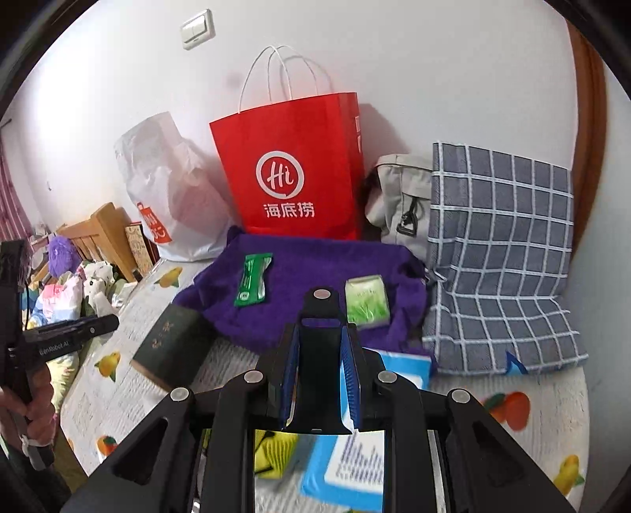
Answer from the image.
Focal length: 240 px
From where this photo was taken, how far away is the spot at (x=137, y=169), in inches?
About 12.7 inches.
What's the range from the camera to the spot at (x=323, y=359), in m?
About 0.110 metres.
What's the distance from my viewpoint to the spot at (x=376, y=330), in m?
About 0.294 metres.
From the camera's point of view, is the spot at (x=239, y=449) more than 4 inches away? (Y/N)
N.
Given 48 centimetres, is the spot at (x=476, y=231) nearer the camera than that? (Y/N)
Y.
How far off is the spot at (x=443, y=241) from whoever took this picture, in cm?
About 28.4 centimetres.
